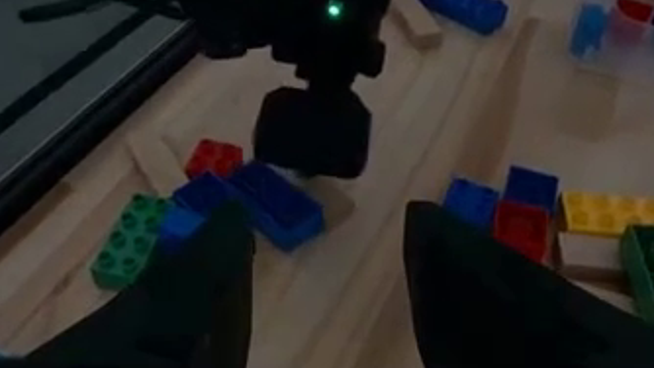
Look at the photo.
**How much left-right adjustment before the fingers are lined up with the long blue brick at (279, 204)?**
With respect to the gripper tips, the lateral displacement of the long blue brick at (279, 204) is 0.011 m to the left.

**How far off is the green brick at (128, 239) from the hand's fingertips?**
The gap from the gripper tips to the green brick at (128, 239) is around 0.311 m.

**how far do the fingers have to go forward to get to the long blue brick at (279, 204)**
Along the tool axis, the long blue brick at (279, 204) sits beyond the tool tip by 0.276 m.

